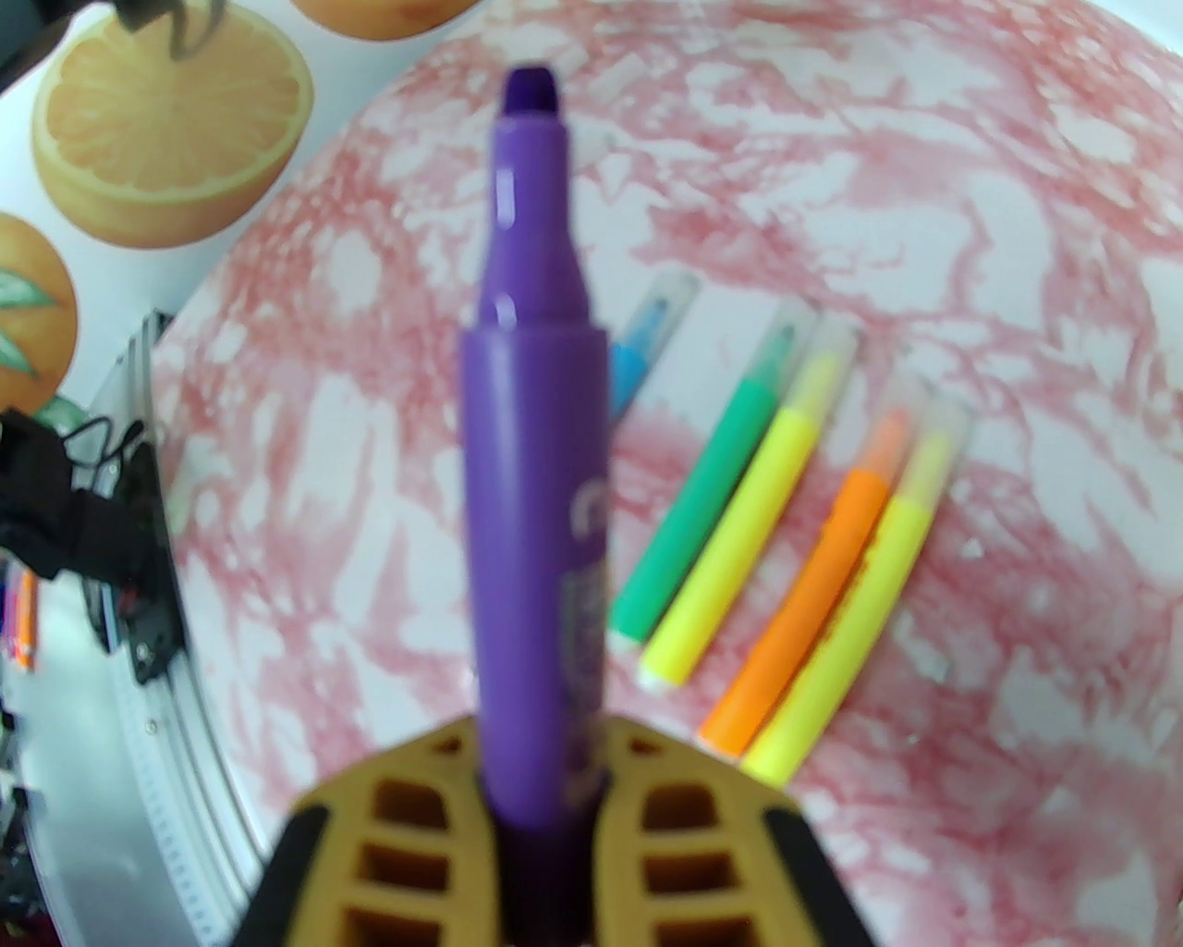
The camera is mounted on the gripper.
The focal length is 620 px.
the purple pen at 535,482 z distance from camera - 5.4cm
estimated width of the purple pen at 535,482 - 1.3cm
